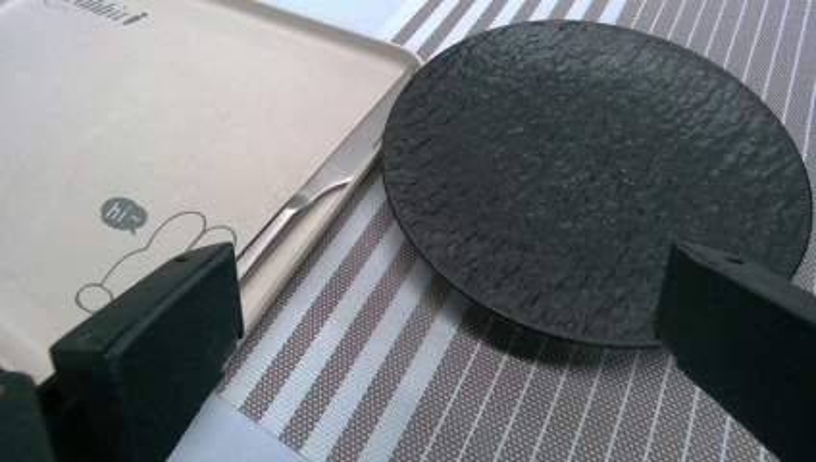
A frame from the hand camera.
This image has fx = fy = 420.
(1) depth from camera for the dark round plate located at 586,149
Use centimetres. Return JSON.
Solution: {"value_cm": 23.1}
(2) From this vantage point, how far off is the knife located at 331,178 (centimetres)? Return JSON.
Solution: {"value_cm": 24.4}
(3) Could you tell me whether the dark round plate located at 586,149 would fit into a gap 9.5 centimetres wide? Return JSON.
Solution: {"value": false}
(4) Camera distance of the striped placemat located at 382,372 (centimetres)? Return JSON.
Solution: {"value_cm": 18.9}
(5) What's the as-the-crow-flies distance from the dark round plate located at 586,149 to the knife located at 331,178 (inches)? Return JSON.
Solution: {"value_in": 5.7}
